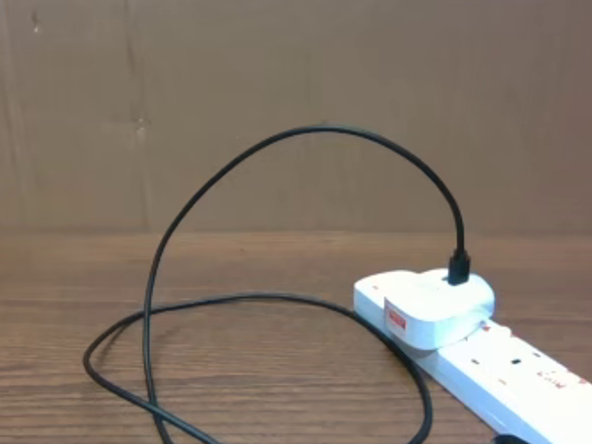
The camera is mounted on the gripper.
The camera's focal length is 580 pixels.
- more distant: pixel 251,368 or pixel 280,249: pixel 280,249
- sensor-to-pixel 230,425 distance: 35.5 cm
- range pixel 367,84 to pixel 354,148: 6.3 cm
- pixel 354,148 camera depth: 60.4 cm
- more remote of pixel 182,151 and pixel 445,331: pixel 182,151
